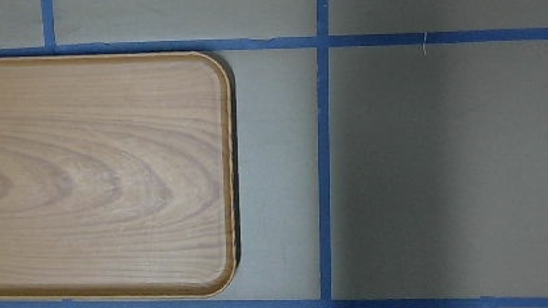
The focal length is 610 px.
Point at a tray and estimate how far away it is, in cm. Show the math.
Position in the image: (68, 178)
Endpoints: (62, 57), (69, 297)
Size in pixels = sqrt((69 - 62)^2 + (297 - 57)^2) = 240 px
Actual size: about 22.3 cm
Distance from the camera = focal length * actual size / size in pixels = 610 * 22.3 / 240 = 56.7 cm
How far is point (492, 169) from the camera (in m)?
0.533
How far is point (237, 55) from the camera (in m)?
0.535
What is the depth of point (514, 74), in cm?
52.2
